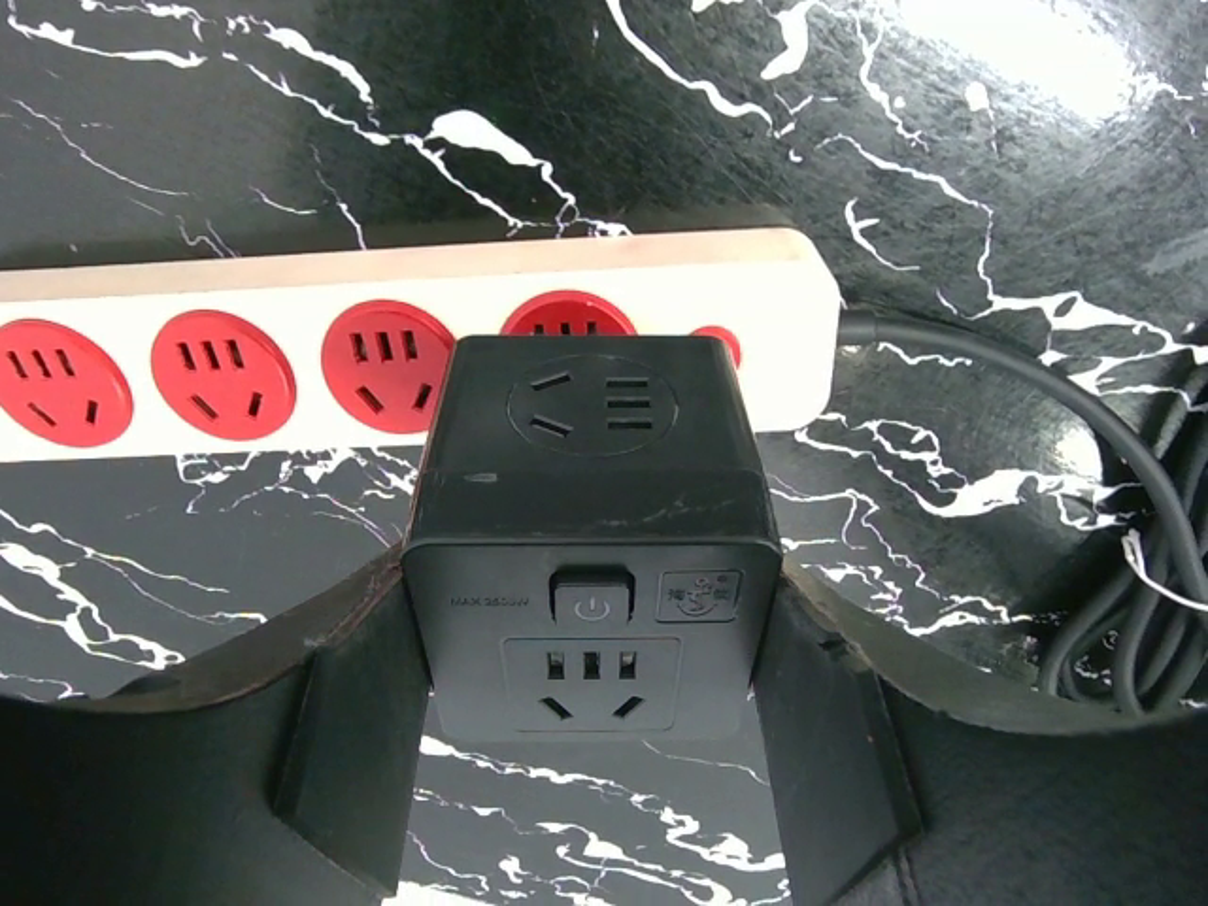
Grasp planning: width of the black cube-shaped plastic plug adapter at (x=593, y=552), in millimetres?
57 millimetres
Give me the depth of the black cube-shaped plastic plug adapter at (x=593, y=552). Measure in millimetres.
112 millimetres
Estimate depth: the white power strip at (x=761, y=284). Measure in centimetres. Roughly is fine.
17 centimetres
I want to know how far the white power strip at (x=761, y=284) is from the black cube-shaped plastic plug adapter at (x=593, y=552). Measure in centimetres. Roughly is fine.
9 centimetres
